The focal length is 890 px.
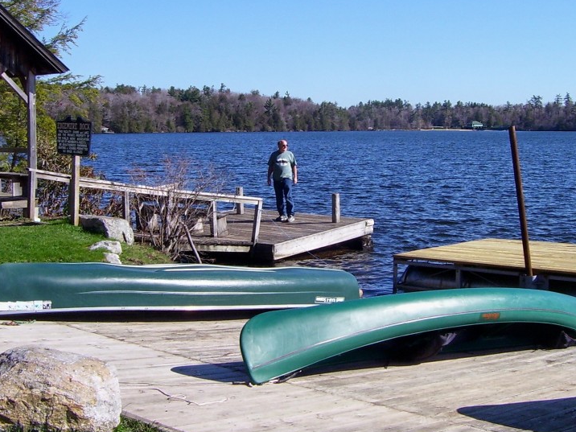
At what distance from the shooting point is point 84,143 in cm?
1580

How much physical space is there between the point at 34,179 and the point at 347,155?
196 ft

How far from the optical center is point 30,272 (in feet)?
32.5

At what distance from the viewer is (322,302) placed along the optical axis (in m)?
11.6

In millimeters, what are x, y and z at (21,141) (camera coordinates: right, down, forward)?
(-7141, -1989, 23975)

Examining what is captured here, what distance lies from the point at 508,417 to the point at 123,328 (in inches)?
184

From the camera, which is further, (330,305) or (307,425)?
(330,305)

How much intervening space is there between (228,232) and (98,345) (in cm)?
1109

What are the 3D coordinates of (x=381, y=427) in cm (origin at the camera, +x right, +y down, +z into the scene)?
(65, 145, 622)

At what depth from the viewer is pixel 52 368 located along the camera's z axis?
541 centimetres

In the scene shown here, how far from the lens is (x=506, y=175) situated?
51.1 m

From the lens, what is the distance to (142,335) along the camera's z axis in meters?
9.48

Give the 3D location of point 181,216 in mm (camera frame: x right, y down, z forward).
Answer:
(-2196, 11, 18467)

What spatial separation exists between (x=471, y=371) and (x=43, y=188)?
14.1 m

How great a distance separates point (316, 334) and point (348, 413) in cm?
112

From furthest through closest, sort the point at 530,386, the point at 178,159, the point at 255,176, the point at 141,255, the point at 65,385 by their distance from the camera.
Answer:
the point at 255,176 → the point at 178,159 → the point at 141,255 → the point at 530,386 → the point at 65,385

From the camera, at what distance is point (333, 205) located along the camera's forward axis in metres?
22.4

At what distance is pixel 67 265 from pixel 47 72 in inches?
314

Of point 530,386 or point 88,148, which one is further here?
point 88,148

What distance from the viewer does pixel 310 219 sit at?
23.2 meters

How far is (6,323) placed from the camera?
31.3 feet

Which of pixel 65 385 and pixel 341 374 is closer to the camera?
pixel 65 385

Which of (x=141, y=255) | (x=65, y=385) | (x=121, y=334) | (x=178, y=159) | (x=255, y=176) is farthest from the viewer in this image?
(x=255, y=176)
